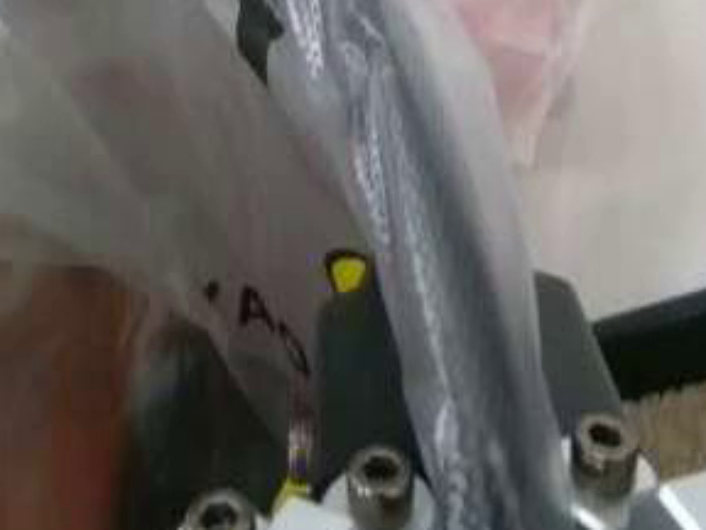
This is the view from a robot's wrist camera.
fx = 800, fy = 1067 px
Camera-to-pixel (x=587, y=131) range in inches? approx. 15.6 inches
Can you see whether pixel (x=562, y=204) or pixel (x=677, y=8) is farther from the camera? pixel (x=562, y=204)
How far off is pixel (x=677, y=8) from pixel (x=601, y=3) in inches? approx. 1.3 inches
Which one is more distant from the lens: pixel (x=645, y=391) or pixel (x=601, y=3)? pixel (x=645, y=391)
